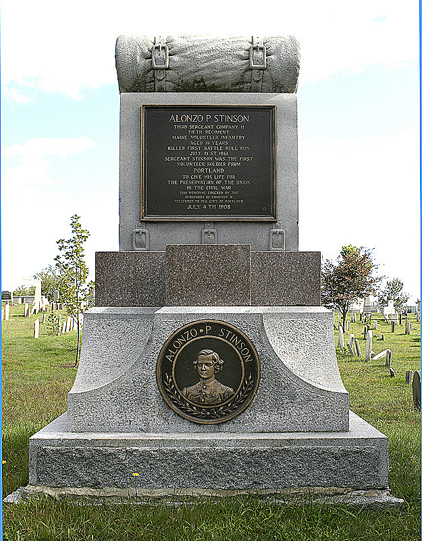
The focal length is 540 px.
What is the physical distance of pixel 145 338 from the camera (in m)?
4.44

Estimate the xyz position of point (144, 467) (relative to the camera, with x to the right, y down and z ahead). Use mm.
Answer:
(-485, 1442, 3951)

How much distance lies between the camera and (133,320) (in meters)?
4.51

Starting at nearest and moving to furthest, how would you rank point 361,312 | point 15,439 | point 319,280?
point 319,280
point 15,439
point 361,312

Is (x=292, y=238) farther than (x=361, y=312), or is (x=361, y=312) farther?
(x=361, y=312)

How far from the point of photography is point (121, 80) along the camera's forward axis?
5070mm

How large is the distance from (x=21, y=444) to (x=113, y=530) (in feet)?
7.58

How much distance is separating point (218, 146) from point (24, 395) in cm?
563

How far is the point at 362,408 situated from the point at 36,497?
16.8 feet

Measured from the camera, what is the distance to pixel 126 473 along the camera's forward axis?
3959 millimetres

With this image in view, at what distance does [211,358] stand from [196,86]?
2.57 m

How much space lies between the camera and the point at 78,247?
455 inches

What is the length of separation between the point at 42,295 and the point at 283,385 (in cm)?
2539

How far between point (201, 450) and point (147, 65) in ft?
11.2

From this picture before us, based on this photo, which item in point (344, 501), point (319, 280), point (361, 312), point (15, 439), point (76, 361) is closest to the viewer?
point (344, 501)

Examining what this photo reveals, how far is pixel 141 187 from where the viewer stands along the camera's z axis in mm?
4988

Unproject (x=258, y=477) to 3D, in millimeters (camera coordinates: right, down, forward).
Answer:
(345, 1506, 3938)

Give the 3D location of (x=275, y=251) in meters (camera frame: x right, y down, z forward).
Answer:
(0.57, -0.16, 4.73)

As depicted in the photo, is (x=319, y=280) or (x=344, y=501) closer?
(x=344, y=501)

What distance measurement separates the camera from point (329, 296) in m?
23.5

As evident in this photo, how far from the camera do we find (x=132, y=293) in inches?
185

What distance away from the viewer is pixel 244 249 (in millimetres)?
4461

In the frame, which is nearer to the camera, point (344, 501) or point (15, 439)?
point (344, 501)
